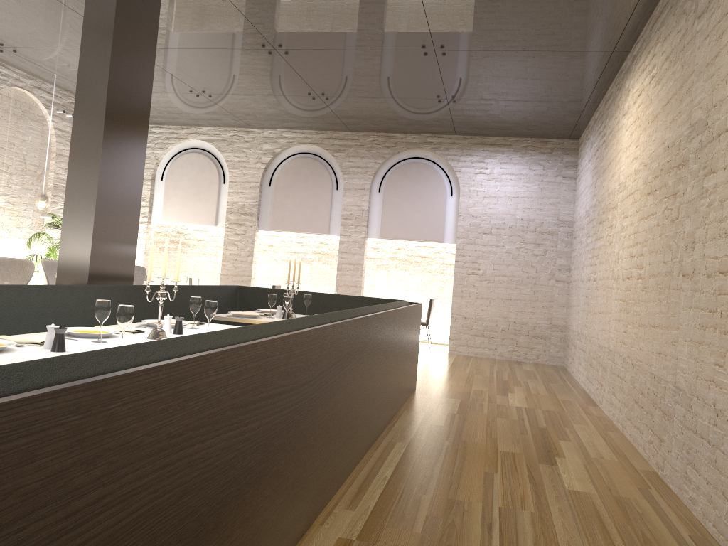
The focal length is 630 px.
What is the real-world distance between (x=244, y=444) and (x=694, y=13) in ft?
14.0

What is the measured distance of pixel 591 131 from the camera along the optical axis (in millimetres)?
9284

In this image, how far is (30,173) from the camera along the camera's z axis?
9.56 metres

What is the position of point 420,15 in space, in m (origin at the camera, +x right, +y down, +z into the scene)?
(0.56, -2.29, 6.26)

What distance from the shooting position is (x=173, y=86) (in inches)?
376

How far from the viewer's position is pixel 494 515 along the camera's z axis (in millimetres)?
3435

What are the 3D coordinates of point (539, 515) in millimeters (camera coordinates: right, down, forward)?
(972, 1487, 3481)

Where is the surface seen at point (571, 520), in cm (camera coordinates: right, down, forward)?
(114, 150, 346)

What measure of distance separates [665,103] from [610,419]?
3.17m

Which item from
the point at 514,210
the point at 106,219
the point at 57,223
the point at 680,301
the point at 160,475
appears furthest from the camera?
the point at 514,210

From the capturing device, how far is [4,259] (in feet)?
26.4

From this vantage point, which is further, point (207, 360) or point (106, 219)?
point (106, 219)

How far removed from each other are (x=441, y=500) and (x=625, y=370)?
9.90 ft

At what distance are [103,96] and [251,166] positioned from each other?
6.44 metres

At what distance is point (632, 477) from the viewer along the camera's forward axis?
4.37 m

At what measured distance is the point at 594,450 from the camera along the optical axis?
16.5 ft

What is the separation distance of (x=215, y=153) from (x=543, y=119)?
6.23 metres

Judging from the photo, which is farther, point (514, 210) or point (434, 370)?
point (514, 210)

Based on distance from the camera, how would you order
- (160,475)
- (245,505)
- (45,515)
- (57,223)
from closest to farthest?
(45,515) → (160,475) → (245,505) → (57,223)

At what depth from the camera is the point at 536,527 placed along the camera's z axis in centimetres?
330

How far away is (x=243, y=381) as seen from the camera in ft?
6.87

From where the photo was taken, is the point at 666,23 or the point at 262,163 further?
the point at 262,163

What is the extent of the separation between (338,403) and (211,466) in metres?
1.62
